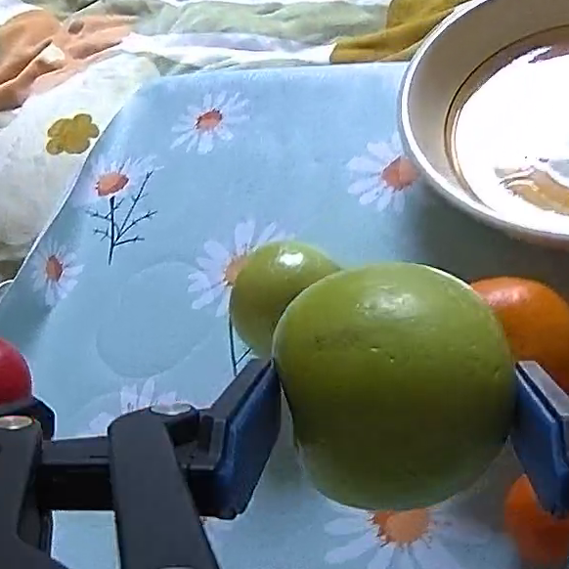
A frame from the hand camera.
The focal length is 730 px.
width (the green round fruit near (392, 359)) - 40 mm
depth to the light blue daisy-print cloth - 413 mm
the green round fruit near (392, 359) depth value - 117 mm
